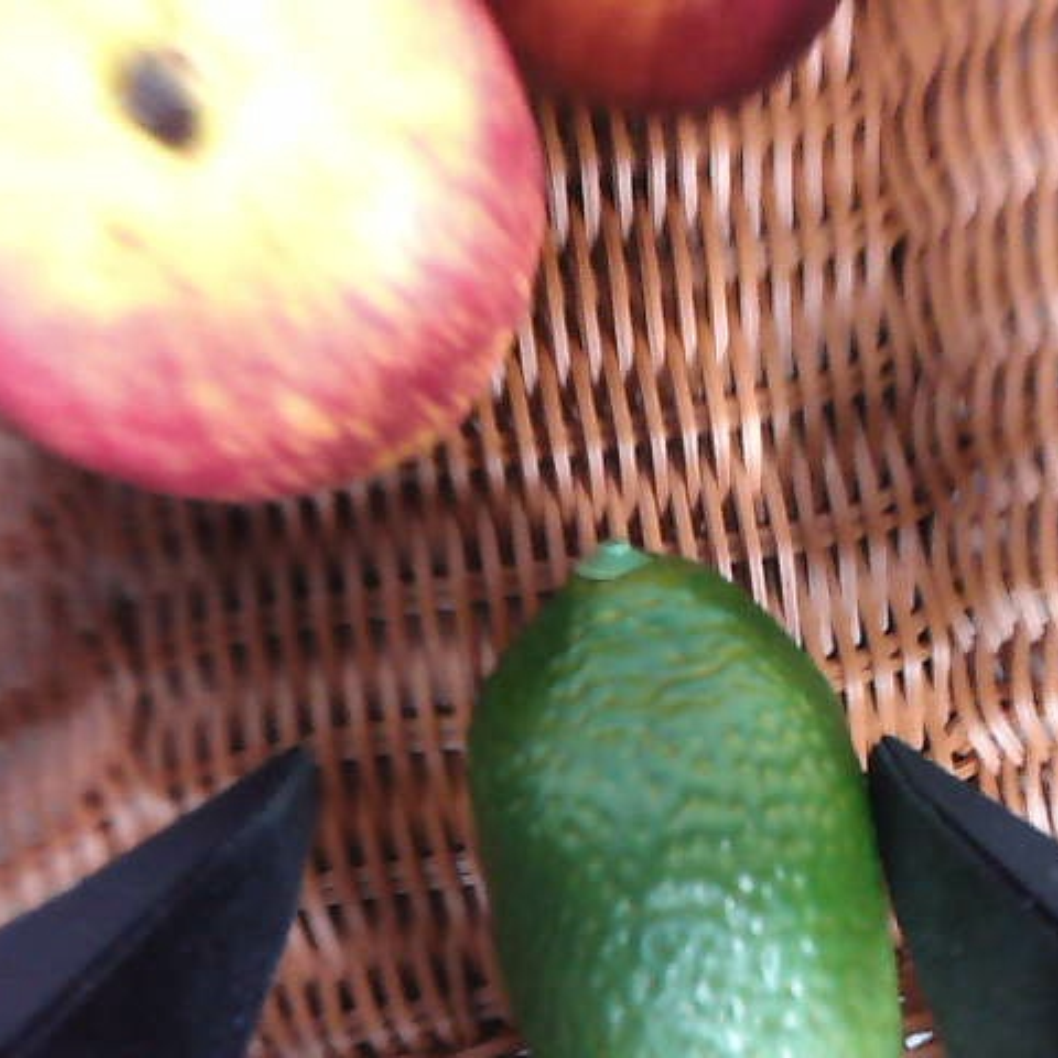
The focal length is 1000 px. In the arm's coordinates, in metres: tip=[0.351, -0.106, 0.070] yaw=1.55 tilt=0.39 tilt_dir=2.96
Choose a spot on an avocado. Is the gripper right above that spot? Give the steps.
Avocado: at (679, 827)
Where the gripper would land: (604, 770)
Offset right in the image ≈ 0.007 m
Offset up in the image ≈ -0.003 m
Image right, in the arm's axes = (cos(yaw), sin(yaw)) = (cos(1.55), sin(1.55)) = (0.021, 1.000)
Image up, in the arm's axes = (-sin(yaw), cos(yaw)) = (-1.000, 0.021)
Move = offset right * image right + offset up * image up = 0.007 * (0.021, 1.000) + (-0.003) * (-1.000, 0.021) = (0.003, 0.007) m
Goal = tip + move = (0.351, -0.106) + (0.003, 0.007) = (0.354, -0.099) m
Length of the move = sqrt(0.003^2 + 0.007^2) = 0.008 m
Lined up (within 0.02 m)? 0.008 < 0.02, so yes
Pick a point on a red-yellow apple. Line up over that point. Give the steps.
Red-yellow apple: at (208, 221)
Where the gripper would land: (604, 770)
Offset right in the image ≈ -0.037 m
Offset up in the image ≈ 0.057 m
Image right, in the arm's axes = (cos(yaw), sin(yaw)) = (cos(1.55), sin(1.55)) = (0.021, 1.000)
Image up, in the arm's axes = (-sin(yaw), cos(yaw)) = (-1.000, 0.021)
Move = offset right * image right + offset up * image up = -0.037 * (0.021, 1.000) + 0.057 * (-1.000, 0.021) = (-0.058, -0.036) m
Goal = tip + move = (0.351, -0.106) + (-0.058, -0.036) = (0.293, -0.142) m
Length of the move = sqrt((-0.058)^2 + (-0.036)^2) = 0.068 m
Already lined up (within 0.02 m)? 0.068 >= 0.02, so no
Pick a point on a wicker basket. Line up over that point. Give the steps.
Wicker basket: at (1021, 441)
Where the gripper would land: (604, 770)
Offset right in the image ≈ 0.064 m
Offset up in the image ≈ 0.042 m
Image right, in the arm's axes = (cos(yaw), sin(yaw)) = (cos(1.55), sin(1.55)) = (0.021, 1.000)
Image up, in the arm's axes = (-sin(yaw), cos(yaw)) = (-1.000, 0.021)
Move = offset right * image right + offset up * image up = 0.064 * (0.021, 1.000) + 0.042 * (-1.000, 0.021) = (-0.041, 0.065) m
Goal = tip + move = (0.351, -0.106) + (-0.041, 0.065) = (0.310, -0.041) m
Length of the move = sqrt((-0.041)^2 + 0.065^2) = 0.077 m
Already lined up (within 0.02 m)? 0.077 >= 0.02, so no
